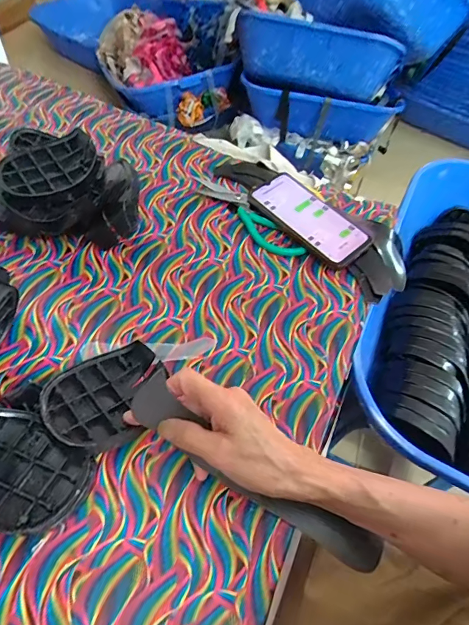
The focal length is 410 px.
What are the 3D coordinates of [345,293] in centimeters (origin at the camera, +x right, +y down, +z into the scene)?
(13.5, -2.3, 50.3)

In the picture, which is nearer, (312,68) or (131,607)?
(131,607)

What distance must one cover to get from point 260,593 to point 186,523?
78 millimetres

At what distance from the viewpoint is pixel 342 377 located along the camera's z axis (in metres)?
0.440

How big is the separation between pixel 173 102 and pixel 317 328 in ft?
4.932

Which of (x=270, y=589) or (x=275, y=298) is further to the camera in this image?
(x=275, y=298)

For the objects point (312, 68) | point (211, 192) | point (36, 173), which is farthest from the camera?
point (312, 68)

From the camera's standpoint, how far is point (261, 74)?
5.621 ft

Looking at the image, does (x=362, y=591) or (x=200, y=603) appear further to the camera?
(x=362, y=591)

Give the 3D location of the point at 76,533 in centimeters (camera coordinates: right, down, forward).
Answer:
(-12.8, 17.9, 33.2)

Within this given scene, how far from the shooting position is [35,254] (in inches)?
19.30

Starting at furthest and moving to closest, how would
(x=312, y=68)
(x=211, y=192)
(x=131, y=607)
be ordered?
(x=312, y=68), (x=211, y=192), (x=131, y=607)

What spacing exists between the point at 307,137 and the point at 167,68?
2.138ft

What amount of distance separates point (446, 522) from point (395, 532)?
4.3 centimetres

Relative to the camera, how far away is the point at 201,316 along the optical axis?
1.508ft

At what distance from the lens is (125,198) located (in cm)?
48.1

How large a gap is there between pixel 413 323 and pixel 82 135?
0.555 metres

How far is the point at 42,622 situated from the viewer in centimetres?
30.0

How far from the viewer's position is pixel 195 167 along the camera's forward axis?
2.018 ft

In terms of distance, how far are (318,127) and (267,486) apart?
5.521ft

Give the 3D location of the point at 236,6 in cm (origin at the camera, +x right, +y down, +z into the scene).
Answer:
(0.6, -116.2, 155.9)

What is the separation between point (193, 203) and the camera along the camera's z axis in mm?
575

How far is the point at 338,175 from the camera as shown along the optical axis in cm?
163.2
